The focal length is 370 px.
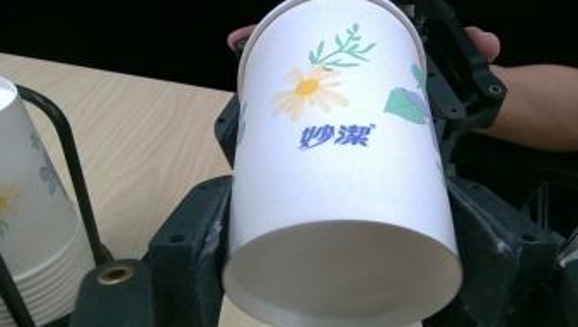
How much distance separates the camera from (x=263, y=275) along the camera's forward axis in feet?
0.26

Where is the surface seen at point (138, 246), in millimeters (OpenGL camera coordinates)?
(-114, -63, -281)

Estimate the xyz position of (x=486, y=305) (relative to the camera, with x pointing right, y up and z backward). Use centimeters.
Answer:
(4.2, -3.0, -7.5)

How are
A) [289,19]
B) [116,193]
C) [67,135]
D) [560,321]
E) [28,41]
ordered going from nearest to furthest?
[560,321] < [289,19] < [67,135] < [116,193] < [28,41]

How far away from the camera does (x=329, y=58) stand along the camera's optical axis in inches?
3.54

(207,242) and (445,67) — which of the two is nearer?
(207,242)

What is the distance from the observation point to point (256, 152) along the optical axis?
0.278 ft

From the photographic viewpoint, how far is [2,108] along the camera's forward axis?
153 mm

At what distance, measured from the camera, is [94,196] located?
31.7 centimetres

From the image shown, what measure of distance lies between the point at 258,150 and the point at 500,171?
36.6 cm

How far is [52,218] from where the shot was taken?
7.28 inches

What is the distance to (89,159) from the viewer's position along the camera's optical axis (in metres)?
0.36

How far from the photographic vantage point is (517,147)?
1.225 ft

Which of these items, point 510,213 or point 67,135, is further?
point 67,135

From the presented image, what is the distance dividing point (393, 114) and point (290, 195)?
0.03 m

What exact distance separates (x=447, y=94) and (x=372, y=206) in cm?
11.3

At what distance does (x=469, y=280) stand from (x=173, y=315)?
6.4 cm

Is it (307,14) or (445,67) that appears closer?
(307,14)

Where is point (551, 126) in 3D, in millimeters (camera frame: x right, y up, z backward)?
(255, 36, -351)

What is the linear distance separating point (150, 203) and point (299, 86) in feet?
0.88

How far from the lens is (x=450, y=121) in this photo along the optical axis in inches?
6.01

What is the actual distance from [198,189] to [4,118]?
0.12 m

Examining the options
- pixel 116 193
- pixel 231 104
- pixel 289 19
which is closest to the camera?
pixel 289 19
